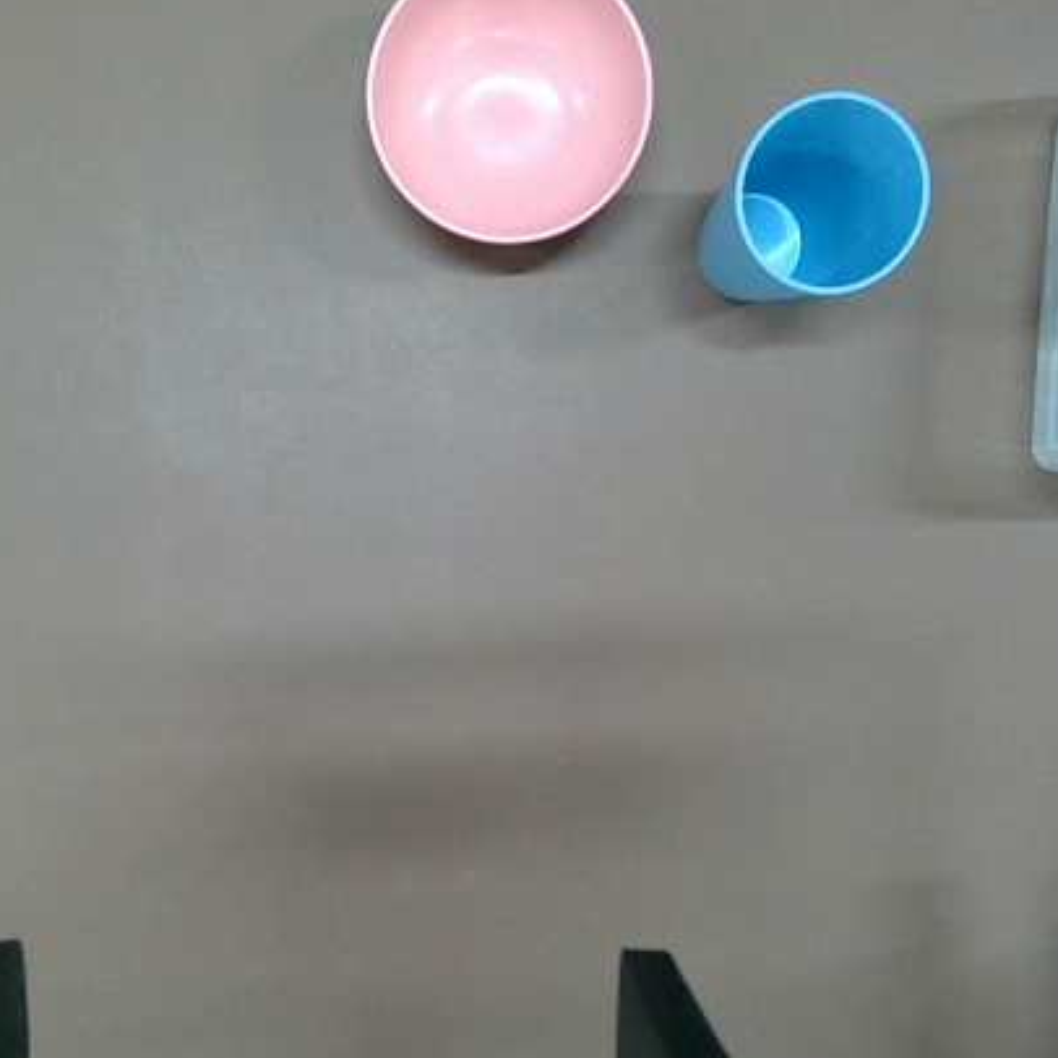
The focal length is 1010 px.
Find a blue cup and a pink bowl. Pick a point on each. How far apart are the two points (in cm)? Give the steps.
Blue cup: pixel (827, 199), depth: about 49.1 cm
Pink bowl: pixel (506, 100), depth: about 51.3 cm
Gap in the image plane: about 16.6 cm
Depth gap = 51.3 - 49.1 = 2.2 cm
Distance = sqrt(gap in the image plane^2 + depth gap^2) = sqrt(16.6^2 + 2.2^2) = 16.7 cm
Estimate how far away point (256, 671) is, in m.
0.565
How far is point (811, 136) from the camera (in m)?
0.455
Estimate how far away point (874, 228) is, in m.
0.461
